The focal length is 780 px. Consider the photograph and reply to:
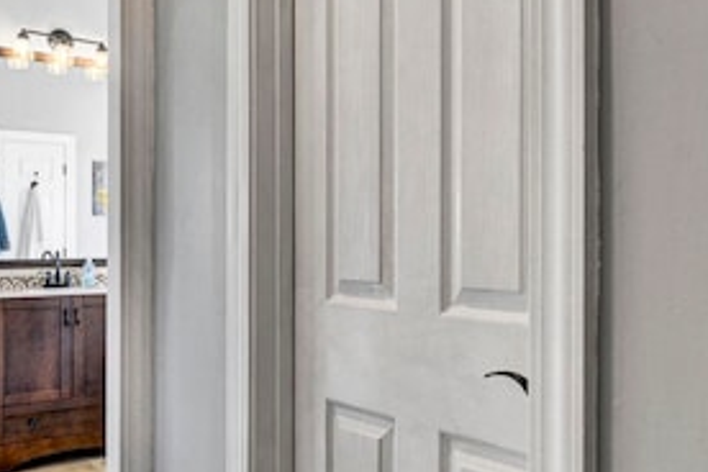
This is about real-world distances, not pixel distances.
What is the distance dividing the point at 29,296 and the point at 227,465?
2.66 meters

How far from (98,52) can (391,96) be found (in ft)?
12.8

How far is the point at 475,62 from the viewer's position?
3.94 ft

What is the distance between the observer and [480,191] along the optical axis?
1.19 m

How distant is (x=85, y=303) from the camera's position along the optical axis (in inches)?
163

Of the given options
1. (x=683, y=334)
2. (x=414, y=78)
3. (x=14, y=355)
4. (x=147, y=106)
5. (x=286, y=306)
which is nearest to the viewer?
(x=683, y=334)

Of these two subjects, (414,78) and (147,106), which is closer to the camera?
(414,78)

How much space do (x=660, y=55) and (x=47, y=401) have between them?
3855 millimetres

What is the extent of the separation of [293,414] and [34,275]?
11.4 ft

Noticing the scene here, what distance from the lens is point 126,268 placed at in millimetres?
2114

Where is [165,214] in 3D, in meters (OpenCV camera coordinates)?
(-0.49, -0.05, 2.04)

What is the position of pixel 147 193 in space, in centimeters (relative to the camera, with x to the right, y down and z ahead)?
(-56, -11, 212)

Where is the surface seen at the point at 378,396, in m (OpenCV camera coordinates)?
(0.04, 0.29, 1.37)

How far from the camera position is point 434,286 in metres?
1.27

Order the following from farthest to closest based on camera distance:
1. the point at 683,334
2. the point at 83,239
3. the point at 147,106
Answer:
the point at 83,239 → the point at 147,106 → the point at 683,334

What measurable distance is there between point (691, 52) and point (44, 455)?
13.1 ft

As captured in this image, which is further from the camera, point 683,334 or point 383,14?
point 383,14

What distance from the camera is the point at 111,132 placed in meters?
2.16

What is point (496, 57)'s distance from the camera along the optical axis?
116cm

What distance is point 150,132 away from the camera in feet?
6.99

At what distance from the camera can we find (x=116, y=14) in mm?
2158

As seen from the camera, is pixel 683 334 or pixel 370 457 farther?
pixel 370 457

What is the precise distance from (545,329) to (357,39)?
786 millimetres
